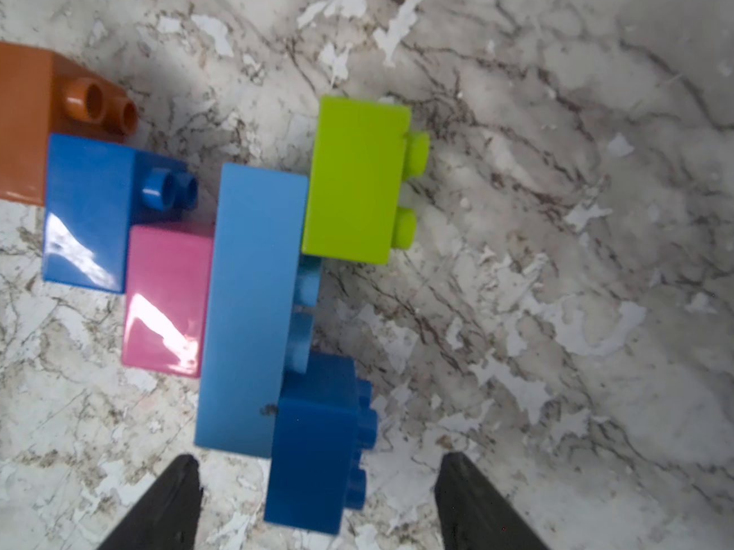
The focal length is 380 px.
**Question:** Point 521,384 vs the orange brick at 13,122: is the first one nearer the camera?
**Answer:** no

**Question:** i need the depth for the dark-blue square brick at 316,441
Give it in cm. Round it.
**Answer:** The dark-blue square brick at 316,441 sits about 9 cm away.

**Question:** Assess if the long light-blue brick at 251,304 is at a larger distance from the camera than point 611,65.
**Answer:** no

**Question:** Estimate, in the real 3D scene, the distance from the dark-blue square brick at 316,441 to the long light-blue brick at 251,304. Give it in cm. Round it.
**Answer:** That's roughly 3 cm.

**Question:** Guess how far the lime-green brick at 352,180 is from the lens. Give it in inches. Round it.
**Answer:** It's roughly 3 in from the lens.

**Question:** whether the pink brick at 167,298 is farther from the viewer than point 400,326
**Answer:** no

